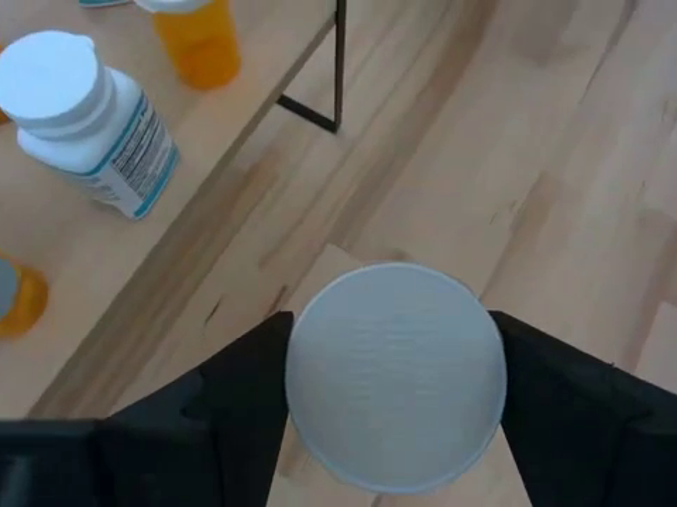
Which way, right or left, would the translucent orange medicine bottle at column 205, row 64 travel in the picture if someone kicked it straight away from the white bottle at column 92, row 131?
Right
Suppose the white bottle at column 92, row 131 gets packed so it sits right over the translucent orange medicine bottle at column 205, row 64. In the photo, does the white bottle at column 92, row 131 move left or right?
Right
